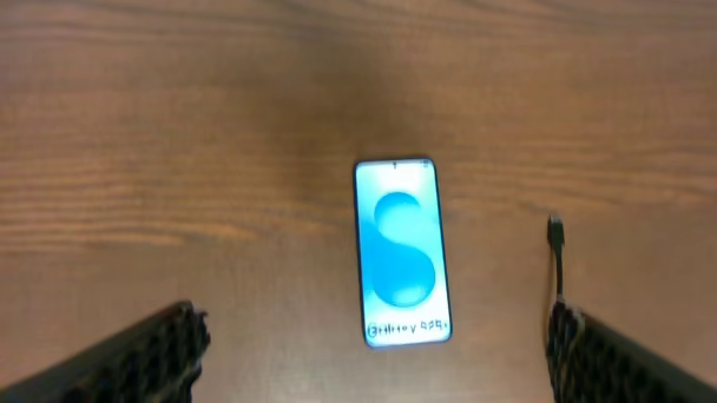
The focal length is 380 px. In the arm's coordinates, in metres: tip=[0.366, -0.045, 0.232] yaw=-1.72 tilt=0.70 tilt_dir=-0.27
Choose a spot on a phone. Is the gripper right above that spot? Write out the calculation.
Phone: pixel (396, 196)
Where the gripper would land: (348, 294)
Error right in the picture ≈ 0.040 m
Error up in the picture ≈ 0.086 m
Picture right, in the arm's axes = (cos(yaw), sin(yaw)) = (cos(-1.72), sin(-1.72)) = (-0.149, -0.989)
Picture up, in the arm's axes = (-sin(yaw), cos(yaw)) = (0.989, -0.149)
Move = error right * picture right + error up * picture up = 0.040 * (-0.149, -0.989) + 0.086 * (0.989, -0.149) = (0.079, -0.052) m
Goal = tip + move = (0.366, -0.045) + (0.079, -0.052) = (0.445, -0.097) m
Length of the move = sqrt(0.079^2 + (-0.052)^2) = 0.095 m
Lined up (within 0.02 m)? 0.095 >= 0.02, so no
